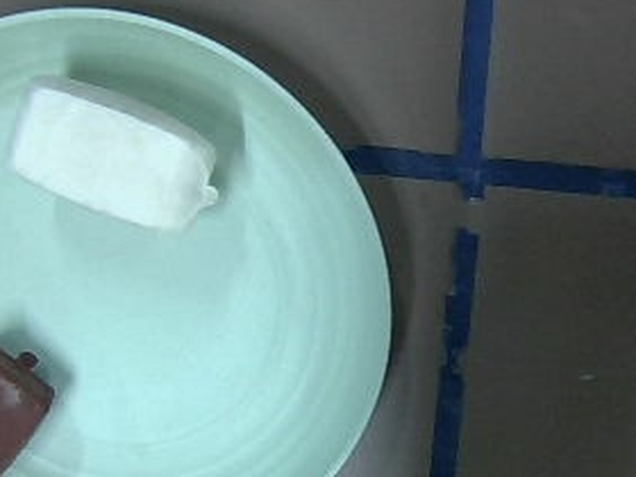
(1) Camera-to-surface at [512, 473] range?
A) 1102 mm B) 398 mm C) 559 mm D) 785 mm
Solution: B)
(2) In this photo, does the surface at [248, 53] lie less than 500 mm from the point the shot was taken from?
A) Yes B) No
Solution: A)
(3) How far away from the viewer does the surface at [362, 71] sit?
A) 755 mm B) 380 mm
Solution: B)
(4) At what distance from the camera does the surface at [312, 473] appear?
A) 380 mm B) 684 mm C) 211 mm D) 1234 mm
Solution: A)
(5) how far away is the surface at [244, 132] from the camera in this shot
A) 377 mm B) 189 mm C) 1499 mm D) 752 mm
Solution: A)
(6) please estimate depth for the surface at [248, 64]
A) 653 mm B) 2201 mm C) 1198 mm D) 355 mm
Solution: D)
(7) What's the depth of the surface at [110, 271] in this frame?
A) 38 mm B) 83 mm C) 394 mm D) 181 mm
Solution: C)
